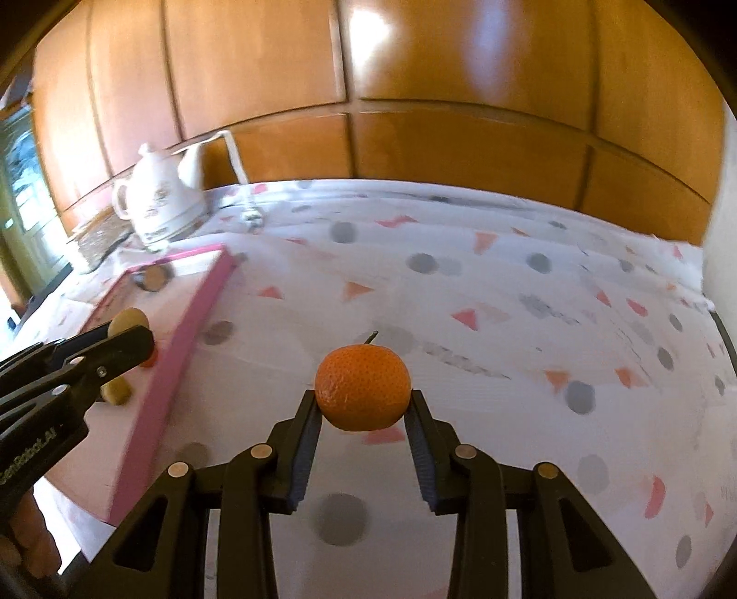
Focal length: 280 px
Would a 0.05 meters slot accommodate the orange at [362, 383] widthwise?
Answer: yep
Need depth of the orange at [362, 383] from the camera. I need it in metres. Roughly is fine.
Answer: I'd estimate 0.10 meters.
